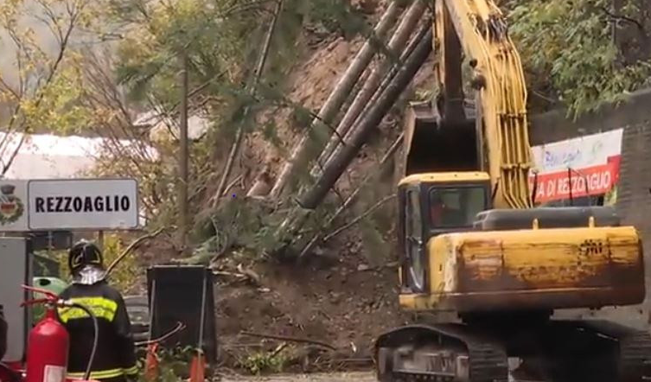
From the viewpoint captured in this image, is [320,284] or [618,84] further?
[320,284]

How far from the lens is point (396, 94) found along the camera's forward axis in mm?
25610

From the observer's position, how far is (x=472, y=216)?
55.4ft

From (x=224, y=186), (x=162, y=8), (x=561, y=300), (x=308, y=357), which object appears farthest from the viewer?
(x=162, y=8)

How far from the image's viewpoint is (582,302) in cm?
1545

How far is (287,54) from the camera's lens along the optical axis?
977 inches

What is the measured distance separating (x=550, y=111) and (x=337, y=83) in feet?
29.6

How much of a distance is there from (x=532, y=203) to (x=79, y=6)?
2686 centimetres

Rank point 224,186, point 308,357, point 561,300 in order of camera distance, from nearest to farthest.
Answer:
point 561,300 → point 308,357 → point 224,186

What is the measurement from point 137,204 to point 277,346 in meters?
11.3

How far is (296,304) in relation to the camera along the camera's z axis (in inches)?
986

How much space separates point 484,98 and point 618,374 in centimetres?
357

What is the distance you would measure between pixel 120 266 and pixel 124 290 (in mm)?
1171

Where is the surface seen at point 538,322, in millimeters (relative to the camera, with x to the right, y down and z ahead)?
(2560, 1587, 17019)

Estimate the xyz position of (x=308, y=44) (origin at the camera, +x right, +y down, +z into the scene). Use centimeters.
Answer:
(-40, -340, 3272)

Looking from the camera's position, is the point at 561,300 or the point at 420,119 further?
the point at 420,119

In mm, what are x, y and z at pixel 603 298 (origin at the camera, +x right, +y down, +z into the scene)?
(3039, 1175, 15429)

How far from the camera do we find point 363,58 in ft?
88.8

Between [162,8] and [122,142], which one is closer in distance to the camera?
[162,8]

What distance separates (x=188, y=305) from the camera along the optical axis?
15.8m

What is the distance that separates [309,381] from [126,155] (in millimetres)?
26622

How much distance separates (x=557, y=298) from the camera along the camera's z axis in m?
15.4

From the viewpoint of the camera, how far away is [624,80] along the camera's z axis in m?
21.7
